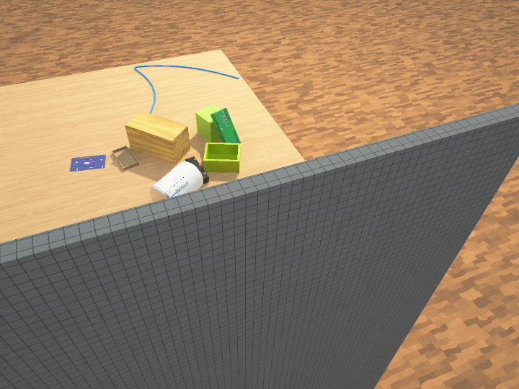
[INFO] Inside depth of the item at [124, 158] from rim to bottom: 0.008 metres
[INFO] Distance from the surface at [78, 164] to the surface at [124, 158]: 0.115 metres
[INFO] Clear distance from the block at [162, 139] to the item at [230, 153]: 0.050 metres
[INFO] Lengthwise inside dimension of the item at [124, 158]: 0.077 metres
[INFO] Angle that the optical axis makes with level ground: 46 degrees
